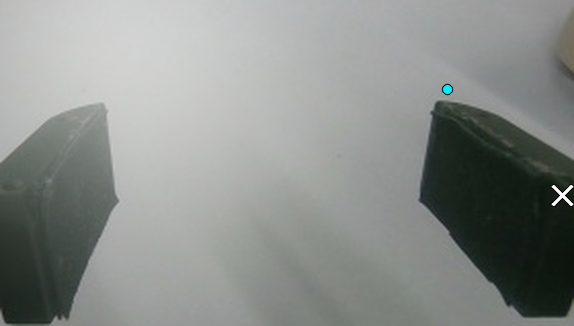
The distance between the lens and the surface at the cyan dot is twenty-one centimetres.
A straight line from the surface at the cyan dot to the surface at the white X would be fourteen centimetres long.
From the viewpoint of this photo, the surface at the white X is eight centimetres away.
